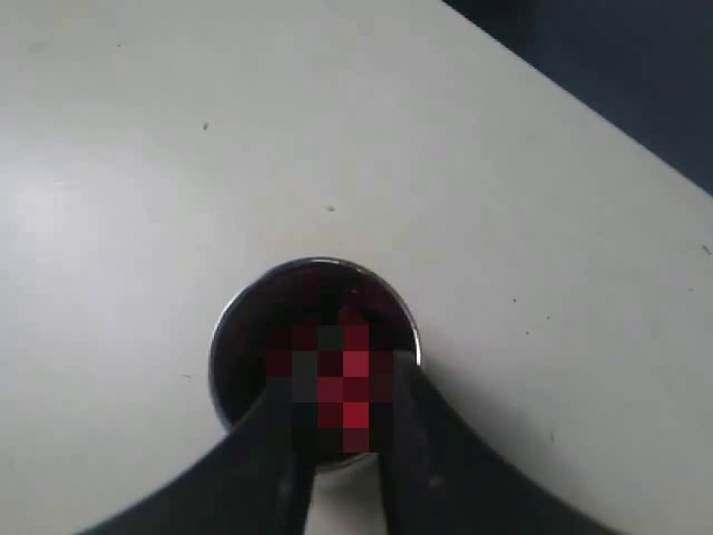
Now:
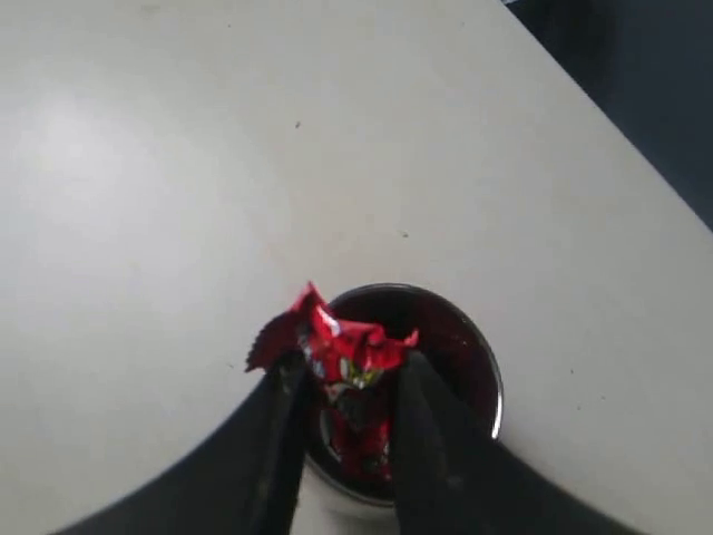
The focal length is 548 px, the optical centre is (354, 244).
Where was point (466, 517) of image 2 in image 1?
on the gripper
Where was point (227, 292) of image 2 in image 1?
[169, 307]
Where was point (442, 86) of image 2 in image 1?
[339, 55]
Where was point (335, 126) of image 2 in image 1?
[242, 120]
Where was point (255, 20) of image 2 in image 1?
[143, 34]
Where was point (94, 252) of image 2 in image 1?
[31, 300]
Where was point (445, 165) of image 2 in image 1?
[356, 132]
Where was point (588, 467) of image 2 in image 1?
[546, 386]
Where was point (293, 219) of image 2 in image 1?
[219, 220]
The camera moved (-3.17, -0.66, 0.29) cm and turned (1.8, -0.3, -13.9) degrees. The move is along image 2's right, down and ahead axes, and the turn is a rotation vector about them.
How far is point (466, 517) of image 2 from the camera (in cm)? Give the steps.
Match in image 1: it moves with the camera, so can't triangulate
Depth by eye ≈ 6.2 cm
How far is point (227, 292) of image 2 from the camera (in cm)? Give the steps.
Match in image 1: (169, 307)
Lens distortion: small
With the camera's turn undone = (169, 307) rotated by (-1.8, 0.3, 13.9) degrees = (160, 278)
Disparity in x = 160 - 227 = -67 px
Pixels from centre = 160 - 354 = -194 px
Depth = (focal length * move right - pixels from centre * move ahead) / disparity = (548 * (-3.17) - (-194) * 0.29) / (-67) = (-1737.16 - (-56.26)) / (-67) = -1680.9 / (-67) = 25.1 cm
